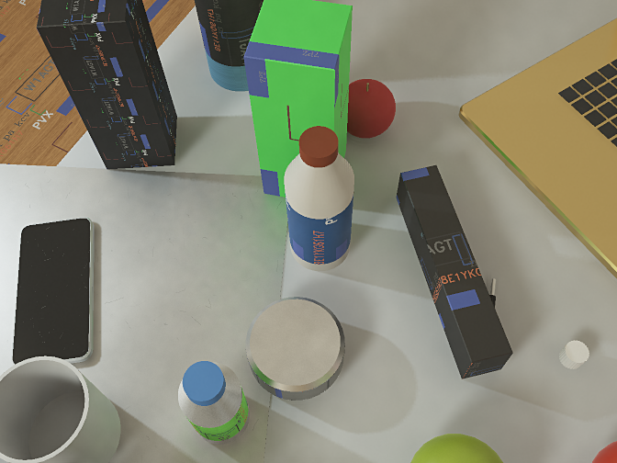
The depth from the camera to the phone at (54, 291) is 63.3 centimeters.
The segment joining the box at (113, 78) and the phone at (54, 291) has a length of 20.6 centimeters.
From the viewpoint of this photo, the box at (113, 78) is 58.9 centimeters away.
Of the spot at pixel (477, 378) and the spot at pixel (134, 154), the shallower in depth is the spot at pixel (477, 378).
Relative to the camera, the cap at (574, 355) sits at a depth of 58.5 centimeters.
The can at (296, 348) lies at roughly 57.3 centimeters from the camera.
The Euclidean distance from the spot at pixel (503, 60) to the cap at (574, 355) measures 35.2 centimeters.
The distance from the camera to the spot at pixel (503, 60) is 77.0 centimeters.
